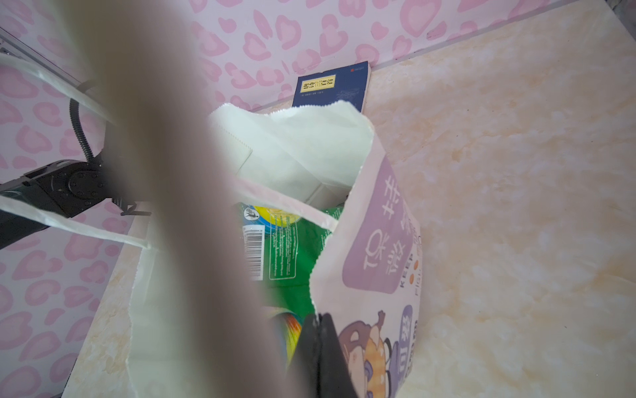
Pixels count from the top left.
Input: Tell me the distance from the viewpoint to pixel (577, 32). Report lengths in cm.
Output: 35.2
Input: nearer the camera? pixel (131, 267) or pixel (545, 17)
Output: pixel (545, 17)
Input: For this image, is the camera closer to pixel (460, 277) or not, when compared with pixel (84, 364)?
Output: yes
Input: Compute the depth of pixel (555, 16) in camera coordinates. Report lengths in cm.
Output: 37.6
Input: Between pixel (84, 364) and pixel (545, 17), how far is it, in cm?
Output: 115.7
